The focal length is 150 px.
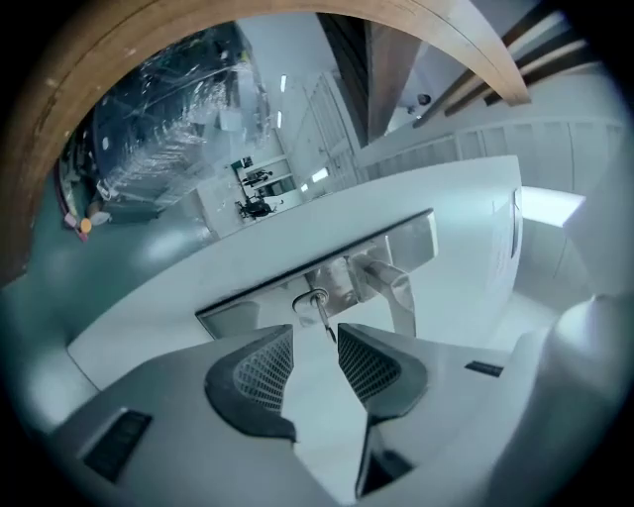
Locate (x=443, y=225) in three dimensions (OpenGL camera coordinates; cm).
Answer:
(20.9, 5.0, -20.5)

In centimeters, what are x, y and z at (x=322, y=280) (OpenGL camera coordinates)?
(0.5, -2.7, -15.8)

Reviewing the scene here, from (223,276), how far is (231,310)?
0.036m

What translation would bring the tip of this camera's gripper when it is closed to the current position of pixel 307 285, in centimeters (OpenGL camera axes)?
(-1.9, 2.1, -4.5)

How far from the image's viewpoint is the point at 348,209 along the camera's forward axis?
0.152 meters

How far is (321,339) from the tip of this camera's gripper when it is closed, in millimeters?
99

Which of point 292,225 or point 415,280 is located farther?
point 415,280

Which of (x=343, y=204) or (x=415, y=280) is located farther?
(x=415, y=280)

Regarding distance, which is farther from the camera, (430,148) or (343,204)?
(430,148)

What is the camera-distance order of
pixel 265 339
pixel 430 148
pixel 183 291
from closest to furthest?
pixel 265 339 < pixel 183 291 < pixel 430 148

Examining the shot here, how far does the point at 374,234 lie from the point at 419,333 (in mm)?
260

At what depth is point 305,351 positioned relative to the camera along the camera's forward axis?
0.187 m

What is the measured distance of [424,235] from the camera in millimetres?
185

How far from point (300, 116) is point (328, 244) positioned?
119.12 inches

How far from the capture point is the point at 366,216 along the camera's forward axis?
0.521ft

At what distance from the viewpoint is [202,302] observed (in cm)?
13.2

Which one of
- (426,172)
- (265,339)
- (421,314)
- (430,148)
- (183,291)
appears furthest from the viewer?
(430,148)

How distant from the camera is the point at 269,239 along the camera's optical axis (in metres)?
0.137

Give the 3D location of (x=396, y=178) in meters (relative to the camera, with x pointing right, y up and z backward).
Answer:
(0.096, 0.094, -0.160)

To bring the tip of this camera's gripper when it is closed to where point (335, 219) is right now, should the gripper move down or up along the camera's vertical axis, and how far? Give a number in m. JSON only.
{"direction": "up", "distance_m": 0.090}

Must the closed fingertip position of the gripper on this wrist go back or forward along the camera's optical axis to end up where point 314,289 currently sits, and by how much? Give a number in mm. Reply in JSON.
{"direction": "forward", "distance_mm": 46}

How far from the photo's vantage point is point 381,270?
151 millimetres

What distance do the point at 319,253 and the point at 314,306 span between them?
0.058 metres

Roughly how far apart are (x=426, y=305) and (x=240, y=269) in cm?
31.5

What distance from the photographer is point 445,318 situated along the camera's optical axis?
0.291 meters

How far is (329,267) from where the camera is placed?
0.156m

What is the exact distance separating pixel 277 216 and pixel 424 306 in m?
0.295
